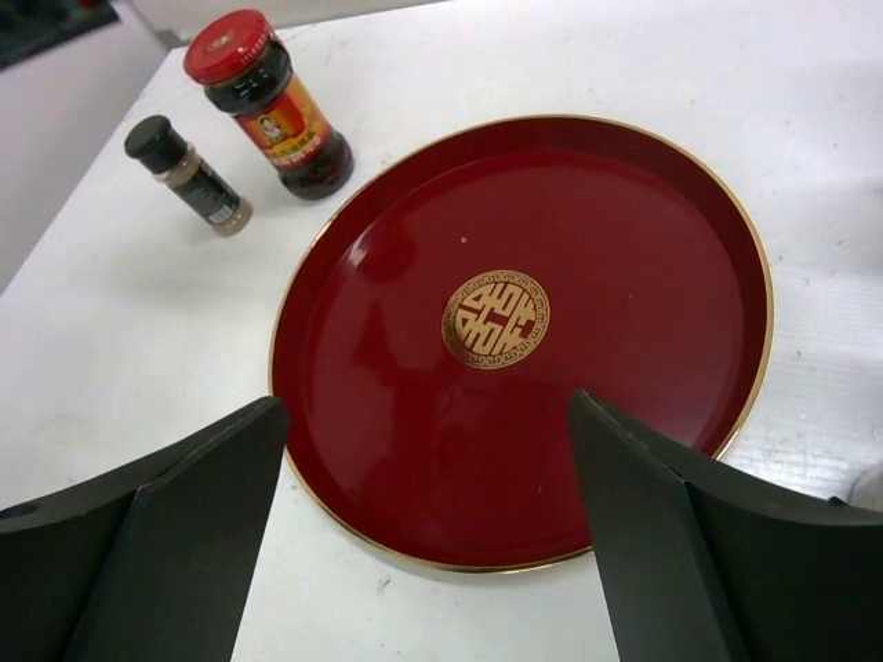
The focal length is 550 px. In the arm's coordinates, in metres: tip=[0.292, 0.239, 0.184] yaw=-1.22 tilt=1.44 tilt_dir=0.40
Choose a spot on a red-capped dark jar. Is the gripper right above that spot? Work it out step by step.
Red-capped dark jar: pixel (237, 55)
Where the gripper would land: (545, 525)
Offset right in the image ≈ -0.141 m
Offset up in the image ≈ 0.282 m
Image right, in the arm's axes = (cos(yaw), sin(yaw)) = (cos(-1.22), sin(-1.22)) = (0.344, -0.939)
Image up, in the arm's axes = (-sin(yaw), cos(yaw)) = (0.939, 0.344)
Move = offset right * image right + offset up * image up = -0.141 * (0.344, -0.939) + 0.282 * (0.939, 0.344) = (0.216, 0.229) m
New position = tip + move = (0.292, 0.239) + (0.216, 0.229) = (0.508, 0.468) m
Length of the move = sqrt(0.216^2 + 0.229^2) = 0.315 m
Lined up (within 0.02 m)? 0.315 >= 0.02, so no
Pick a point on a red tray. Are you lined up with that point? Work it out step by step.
Red tray: pixel (538, 258)
Where the gripper would land: (545, 525)
Offset right in the image ≈ 0.016 m
Offset up in the image ≈ 0.166 m
Image right, in the arm's axes = (cos(yaw), sin(yaw)) = (cos(-1.22), sin(-1.22)) = (0.344, -0.939)
Image up, in the arm's axes = (-sin(yaw), cos(yaw)) = (0.939, 0.344)
Move = offset right * image right + offset up * image up = 0.016 * (0.344, -0.939) + 0.166 * (0.939, 0.344) = (0.161, 0.042) m
New position = tip + move = (0.292, 0.239) + (0.161, 0.042) = (0.453, 0.281) m
Length of the move = sqrt(0.161^2 + 0.042^2) = 0.166 m
Lined up (within 0.02 m)? 0.166 >= 0.02, so no
